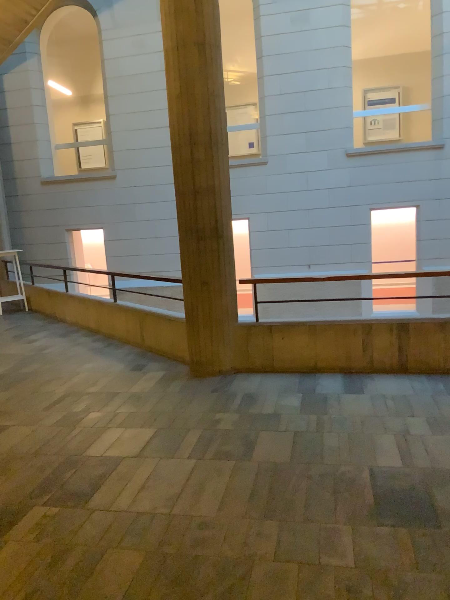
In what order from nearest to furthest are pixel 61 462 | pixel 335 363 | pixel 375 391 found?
pixel 61 462
pixel 375 391
pixel 335 363

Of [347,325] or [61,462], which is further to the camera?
[347,325]

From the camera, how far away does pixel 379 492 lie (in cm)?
269

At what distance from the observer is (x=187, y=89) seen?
449 cm

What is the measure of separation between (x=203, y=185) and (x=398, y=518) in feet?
10.6

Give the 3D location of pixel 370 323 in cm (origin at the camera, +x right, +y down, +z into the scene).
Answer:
(141, 29, 478)

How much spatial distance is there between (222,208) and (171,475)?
2638 millimetres

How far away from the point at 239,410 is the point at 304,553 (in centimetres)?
177

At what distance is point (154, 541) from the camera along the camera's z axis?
2.40 meters

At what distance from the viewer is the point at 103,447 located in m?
3.45

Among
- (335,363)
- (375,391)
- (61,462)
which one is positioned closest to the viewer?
(61,462)

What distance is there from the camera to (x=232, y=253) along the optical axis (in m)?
4.96

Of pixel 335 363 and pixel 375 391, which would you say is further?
pixel 335 363

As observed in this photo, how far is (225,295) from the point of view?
4895 millimetres

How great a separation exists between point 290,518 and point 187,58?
151 inches

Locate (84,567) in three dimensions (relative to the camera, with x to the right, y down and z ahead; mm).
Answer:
(-634, 1243, 2258)

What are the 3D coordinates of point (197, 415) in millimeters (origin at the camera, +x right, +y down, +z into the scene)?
(-216, 965, 3951)

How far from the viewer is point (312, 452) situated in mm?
3193

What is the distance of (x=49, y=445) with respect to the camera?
11.6 ft

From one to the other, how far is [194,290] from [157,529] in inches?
103

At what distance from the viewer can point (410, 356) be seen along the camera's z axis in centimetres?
462

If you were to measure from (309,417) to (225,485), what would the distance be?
109 cm
